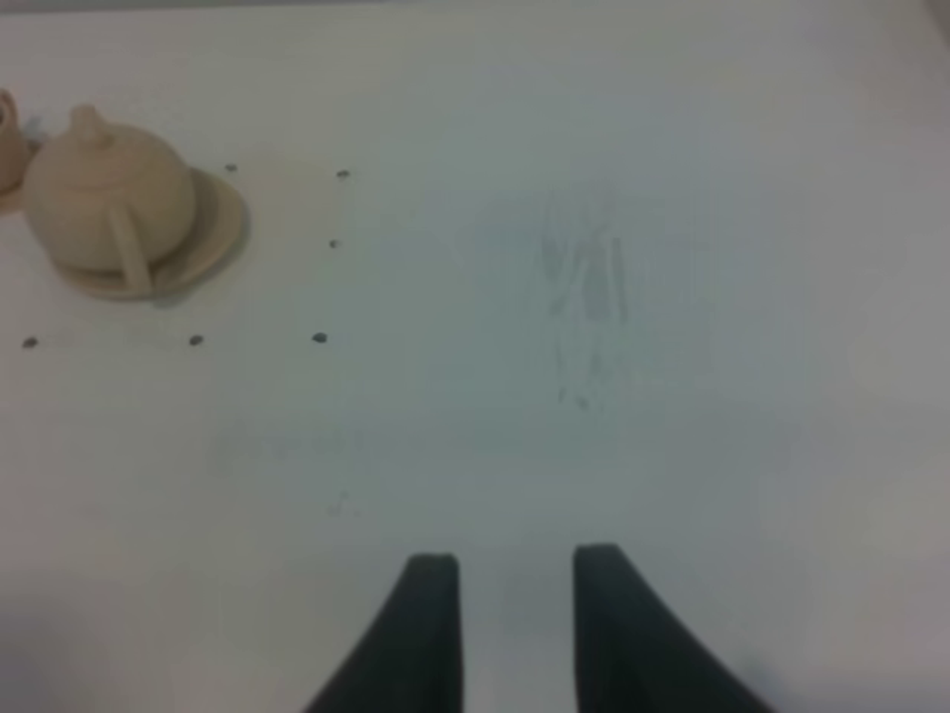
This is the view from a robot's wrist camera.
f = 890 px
The forward distance from the fingertips along the gripper's axis to the brown teapot seen at (109, 201) is 357 mm.
Centering the tool tip on the brown teapot seen at (109, 201) calls for a sideways translation of 188 mm left.
